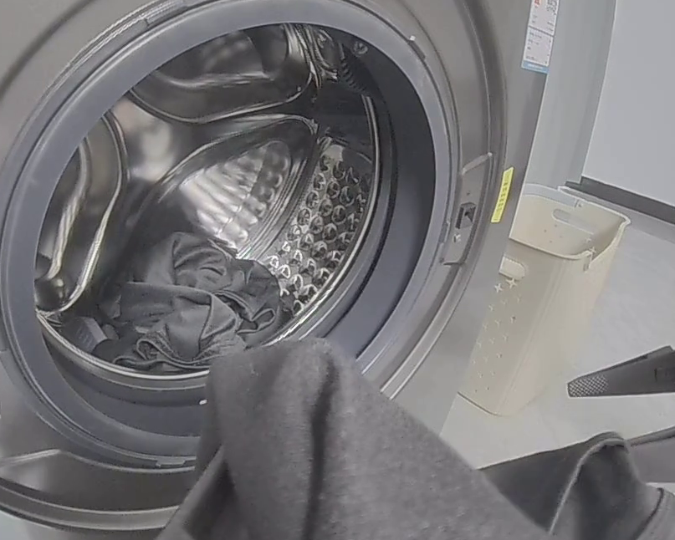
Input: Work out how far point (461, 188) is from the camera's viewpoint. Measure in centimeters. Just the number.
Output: 37.1
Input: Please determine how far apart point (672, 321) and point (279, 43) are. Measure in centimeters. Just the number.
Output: 137.2
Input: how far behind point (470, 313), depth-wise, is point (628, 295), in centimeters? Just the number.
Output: 83.2
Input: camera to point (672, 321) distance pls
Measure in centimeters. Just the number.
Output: 117.8
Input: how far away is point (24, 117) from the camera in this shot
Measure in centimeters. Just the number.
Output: 13.8
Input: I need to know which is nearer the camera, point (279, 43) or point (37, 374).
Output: point (37, 374)
